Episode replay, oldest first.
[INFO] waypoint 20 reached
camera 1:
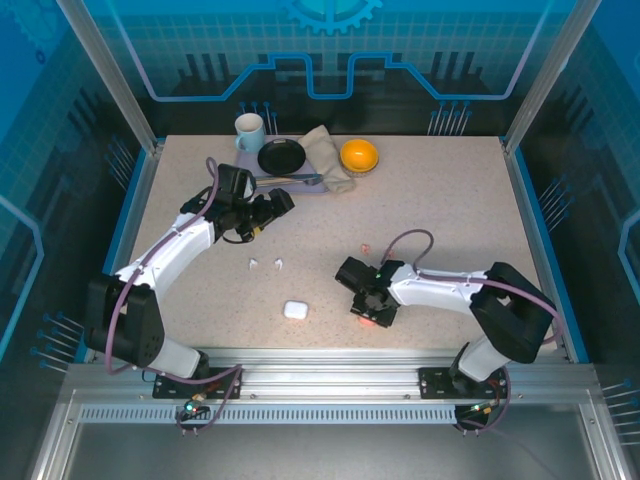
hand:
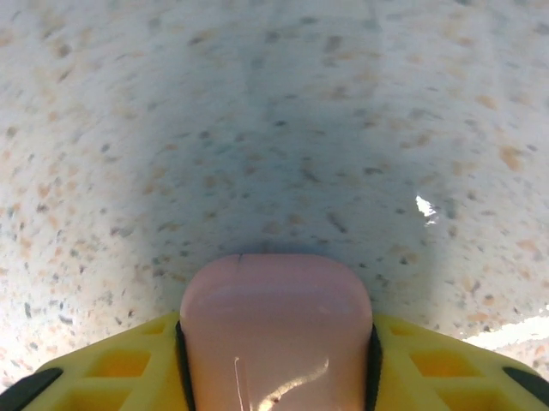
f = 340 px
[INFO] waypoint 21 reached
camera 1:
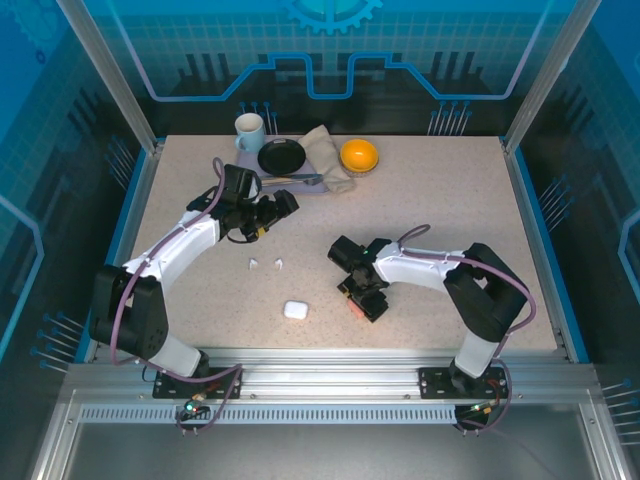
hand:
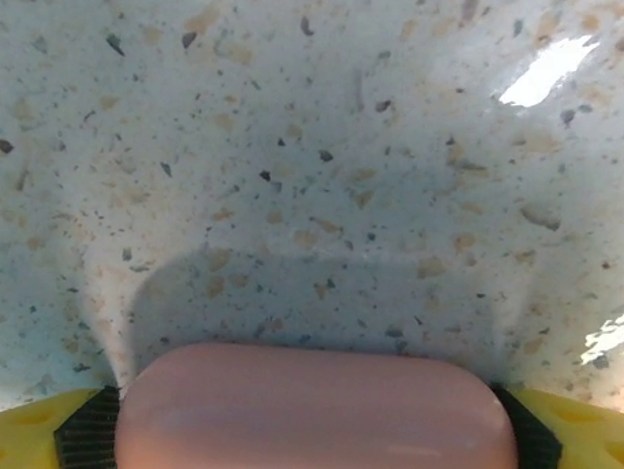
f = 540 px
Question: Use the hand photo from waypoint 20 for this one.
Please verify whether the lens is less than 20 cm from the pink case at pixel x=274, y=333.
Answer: yep

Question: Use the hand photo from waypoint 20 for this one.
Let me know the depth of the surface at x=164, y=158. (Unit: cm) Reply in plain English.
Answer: Measured from the camera, the surface at x=164, y=158 is 8.0 cm away.

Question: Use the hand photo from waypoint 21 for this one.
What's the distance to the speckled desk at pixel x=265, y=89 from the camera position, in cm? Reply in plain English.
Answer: The scene depth at the speckled desk at pixel x=265, y=89 is 6.5 cm.

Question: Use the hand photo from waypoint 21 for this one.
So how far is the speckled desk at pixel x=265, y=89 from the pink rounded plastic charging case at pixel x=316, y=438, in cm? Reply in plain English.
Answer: The distance of the speckled desk at pixel x=265, y=89 from the pink rounded plastic charging case at pixel x=316, y=438 is about 4.6 cm.

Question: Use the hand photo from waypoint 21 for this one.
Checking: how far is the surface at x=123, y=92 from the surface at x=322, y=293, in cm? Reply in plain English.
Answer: In the real scene, the surface at x=123, y=92 and the surface at x=322, y=293 are separated by 4.0 cm, point to point.

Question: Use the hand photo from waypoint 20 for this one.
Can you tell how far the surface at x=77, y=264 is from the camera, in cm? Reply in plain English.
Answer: The picture puts the surface at x=77, y=264 at a depth of 9.3 cm.

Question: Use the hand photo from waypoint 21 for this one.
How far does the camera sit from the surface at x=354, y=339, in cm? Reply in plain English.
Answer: The distance between the lens and the surface at x=354, y=339 is 8.6 cm.

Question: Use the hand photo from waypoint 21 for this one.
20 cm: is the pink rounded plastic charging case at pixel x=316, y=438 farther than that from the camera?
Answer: nope

